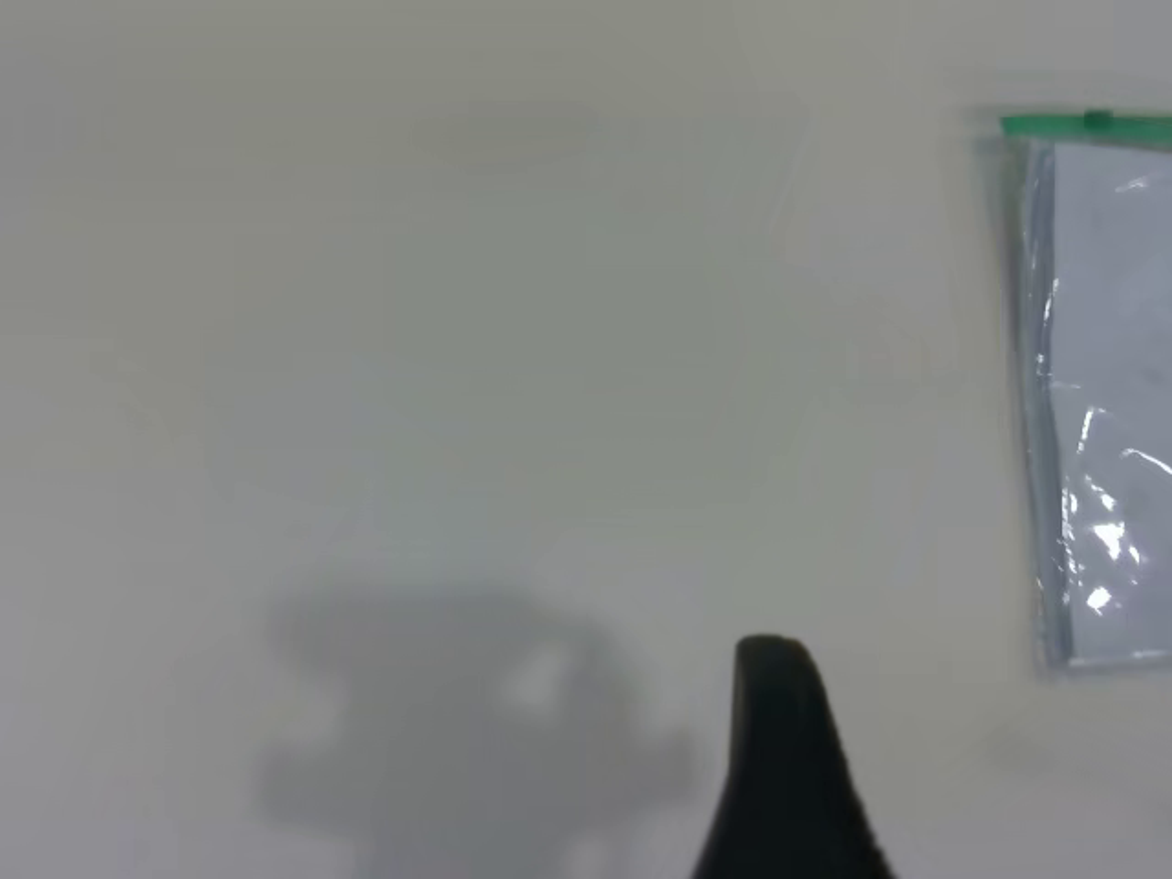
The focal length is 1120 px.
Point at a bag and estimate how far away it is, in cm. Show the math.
Pixel: (1108, 405)
Opposite edges: (1086, 112), (1086, 669)
Size in the image = 669 - 112 = 557 px
True size ≈ 24.7 cm
Distance from the camera = focal length * true size / size in the image = 1120 * 24.7 / 557 = 49.7 cm
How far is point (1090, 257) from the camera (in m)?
0.492
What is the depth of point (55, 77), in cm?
47.8
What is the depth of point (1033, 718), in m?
0.455
